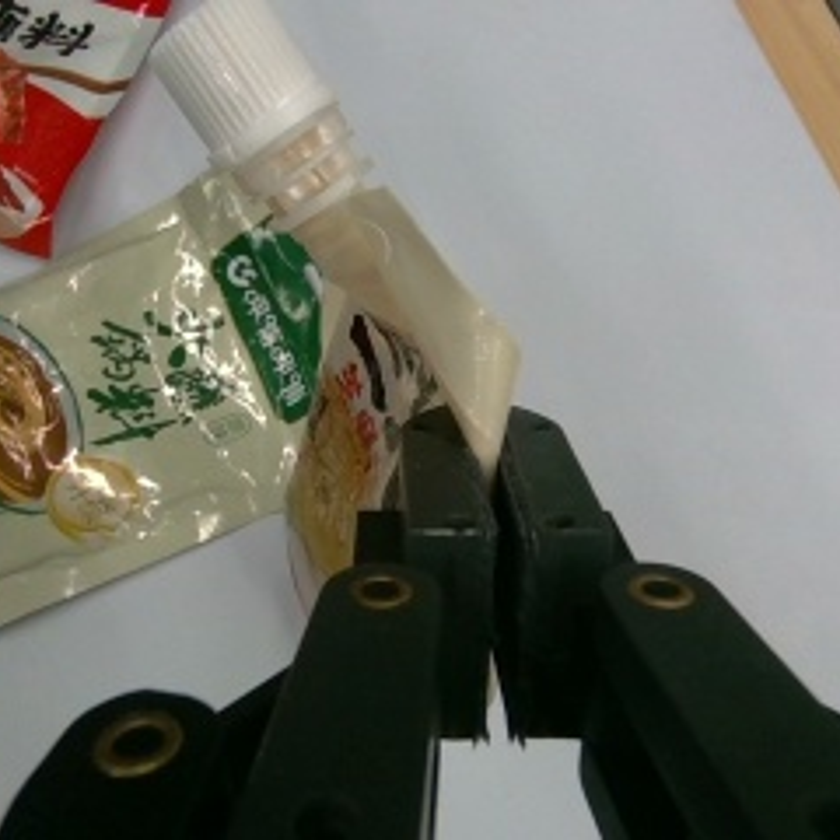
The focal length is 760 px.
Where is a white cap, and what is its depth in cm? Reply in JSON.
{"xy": [232, 68], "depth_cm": 9.2}
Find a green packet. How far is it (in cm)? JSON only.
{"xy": [82, 407], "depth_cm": 26.1}
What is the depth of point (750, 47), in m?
0.399
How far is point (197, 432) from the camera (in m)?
0.276
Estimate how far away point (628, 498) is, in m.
0.307
